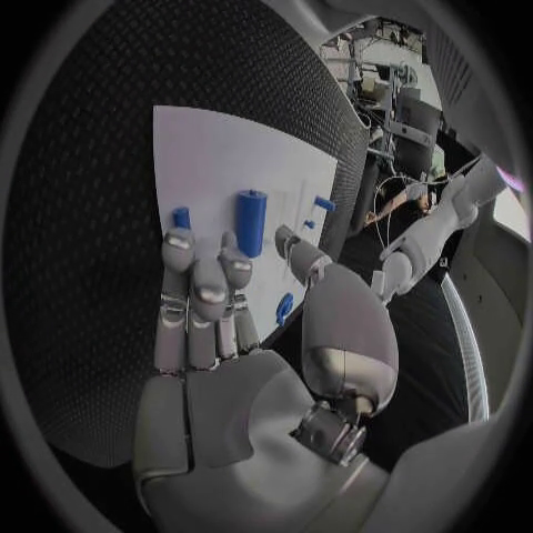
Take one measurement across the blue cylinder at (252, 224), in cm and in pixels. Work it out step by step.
Actual size ≈ 3.3 cm
Endpoints: (234, 223), (264, 225)
Size in the image = √((264 - 234)² + (225 - 223)²) = 30 px
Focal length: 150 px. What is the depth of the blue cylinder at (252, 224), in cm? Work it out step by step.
Distance = focal length × actual size / size in the image = 150 × 3.3 / 30 = 16.5 cm
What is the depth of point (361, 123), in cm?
35.1
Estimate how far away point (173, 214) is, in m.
0.110
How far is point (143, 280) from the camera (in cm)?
12.1
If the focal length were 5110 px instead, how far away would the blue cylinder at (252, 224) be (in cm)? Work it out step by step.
Distance = focal length × actual size / size in the image = 5110 × 3.3 / 30 = 562.1 cm
